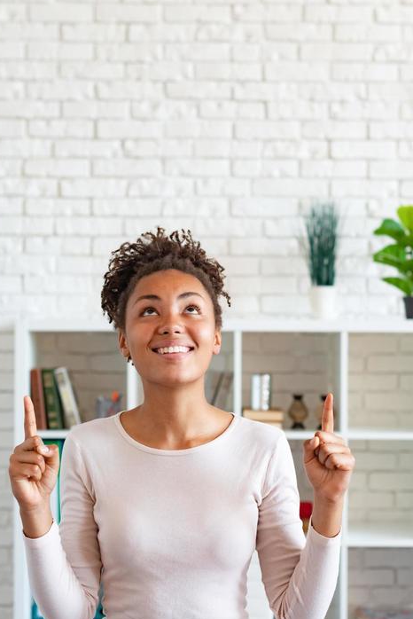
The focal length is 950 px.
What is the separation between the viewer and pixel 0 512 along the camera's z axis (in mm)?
3671

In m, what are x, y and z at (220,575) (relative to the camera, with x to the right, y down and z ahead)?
(0.02, 0.47, 1.68)

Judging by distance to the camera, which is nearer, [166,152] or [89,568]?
[89,568]

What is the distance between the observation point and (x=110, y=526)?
170 cm

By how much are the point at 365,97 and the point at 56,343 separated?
5.09 ft

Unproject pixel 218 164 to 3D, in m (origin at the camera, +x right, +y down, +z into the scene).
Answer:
(0.05, -0.57, 3.70)

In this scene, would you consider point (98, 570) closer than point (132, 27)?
Yes

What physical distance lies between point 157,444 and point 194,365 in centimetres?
16

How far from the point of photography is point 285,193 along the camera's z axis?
370cm

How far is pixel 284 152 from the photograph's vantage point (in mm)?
3699

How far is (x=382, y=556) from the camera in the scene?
3733 mm

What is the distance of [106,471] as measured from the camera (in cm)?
175

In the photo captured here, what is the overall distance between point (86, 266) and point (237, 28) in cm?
110

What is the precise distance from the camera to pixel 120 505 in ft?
5.60

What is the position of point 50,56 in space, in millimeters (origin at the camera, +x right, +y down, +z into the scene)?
(-607, -982, 3686)

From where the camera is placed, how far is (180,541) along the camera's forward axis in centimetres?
167

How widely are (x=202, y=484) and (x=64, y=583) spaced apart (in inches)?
11.8

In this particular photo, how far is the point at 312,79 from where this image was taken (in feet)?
12.1

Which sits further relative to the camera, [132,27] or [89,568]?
[132,27]

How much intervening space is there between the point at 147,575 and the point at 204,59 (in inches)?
97.8

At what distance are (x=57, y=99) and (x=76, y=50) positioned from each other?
206mm
